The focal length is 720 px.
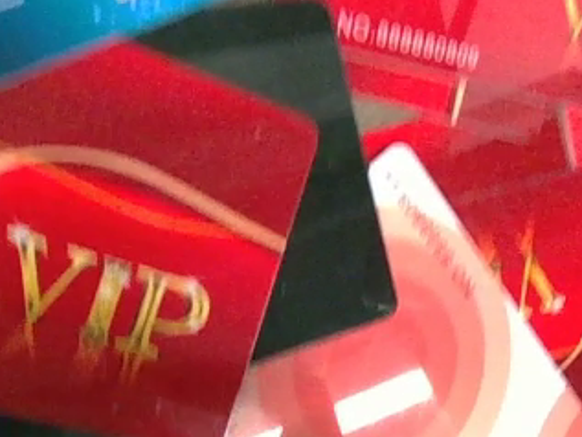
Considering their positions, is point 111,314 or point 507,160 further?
point 507,160

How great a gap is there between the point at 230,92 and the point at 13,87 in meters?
0.03

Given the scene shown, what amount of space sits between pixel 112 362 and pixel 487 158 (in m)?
0.07

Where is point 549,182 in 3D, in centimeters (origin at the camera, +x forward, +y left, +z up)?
(13.3, -4.9, 0.7)

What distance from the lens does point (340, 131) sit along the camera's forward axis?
4.62 inches

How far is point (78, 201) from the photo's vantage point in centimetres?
10.3

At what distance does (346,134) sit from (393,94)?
1.2 centimetres

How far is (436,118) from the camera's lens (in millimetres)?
124

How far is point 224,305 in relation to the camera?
0.360 ft

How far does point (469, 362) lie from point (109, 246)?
65 millimetres

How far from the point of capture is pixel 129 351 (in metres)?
0.10

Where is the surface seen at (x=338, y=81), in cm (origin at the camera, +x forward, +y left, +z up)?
(11.8, -0.8, 2.2)

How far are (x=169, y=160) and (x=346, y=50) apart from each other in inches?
1.35

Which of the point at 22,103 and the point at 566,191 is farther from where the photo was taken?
the point at 566,191

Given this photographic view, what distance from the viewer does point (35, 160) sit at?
102 millimetres

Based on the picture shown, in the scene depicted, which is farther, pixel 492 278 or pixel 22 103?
pixel 492 278

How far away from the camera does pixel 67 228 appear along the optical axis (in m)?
0.10

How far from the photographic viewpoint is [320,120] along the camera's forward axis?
0.12 meters

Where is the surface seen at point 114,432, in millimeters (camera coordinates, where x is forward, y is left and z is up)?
(104, 25, -31)

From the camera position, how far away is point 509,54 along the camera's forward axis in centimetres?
13.0

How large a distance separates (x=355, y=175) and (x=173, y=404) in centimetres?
4.6
